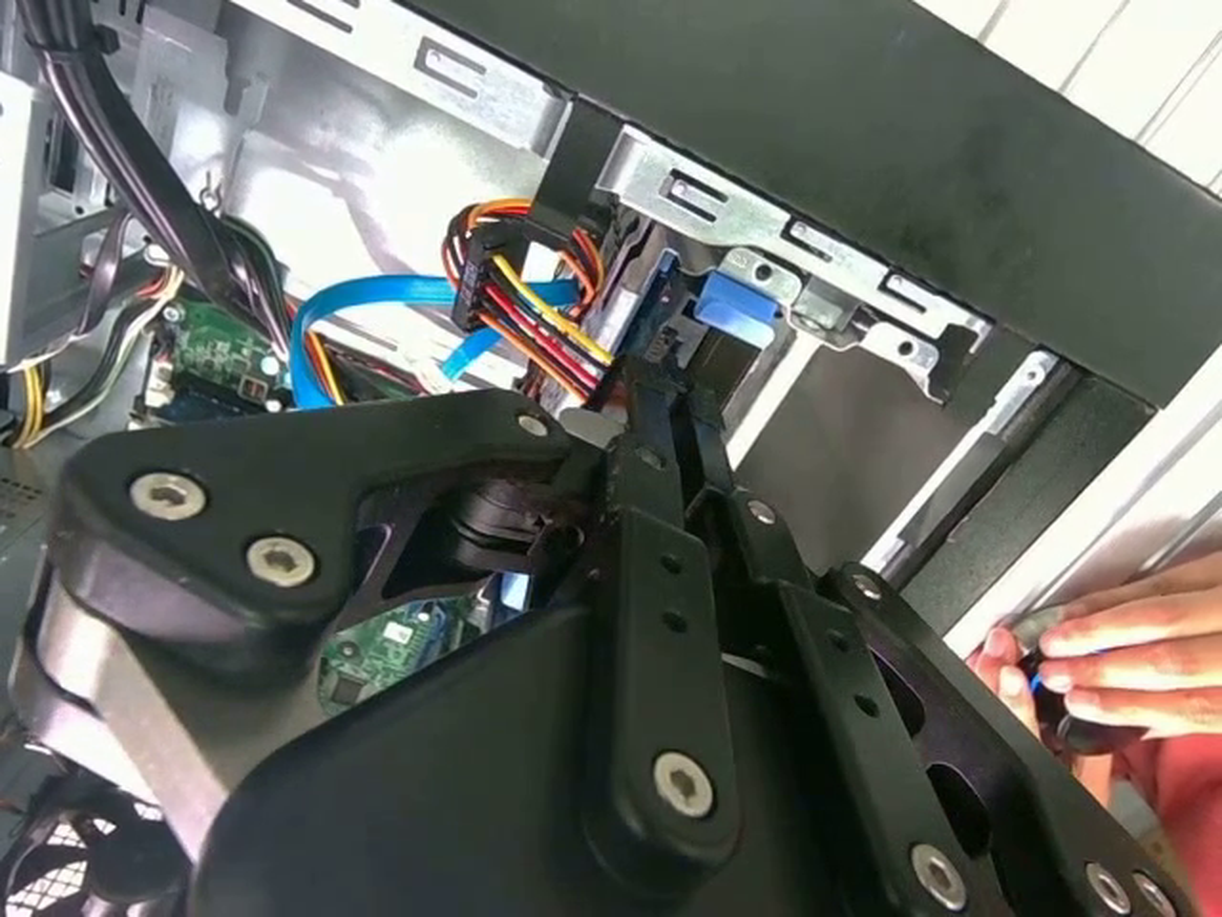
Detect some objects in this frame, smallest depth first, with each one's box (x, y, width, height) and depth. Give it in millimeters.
- blue plastic latch: [693, 273, 84, 77], 153 mm
- multicolored power cable: [443, 199, 170, 202], 166 mm
- black cable bundle: [17, 0, 271, 352], 205 mm
- green circuit board: [172, 300, 114, 105], 315 mm
- black computer fan: [0, 772, 189, 145], 345 mm
- green circuit board: [319, 600, 151, 114], 404 mm

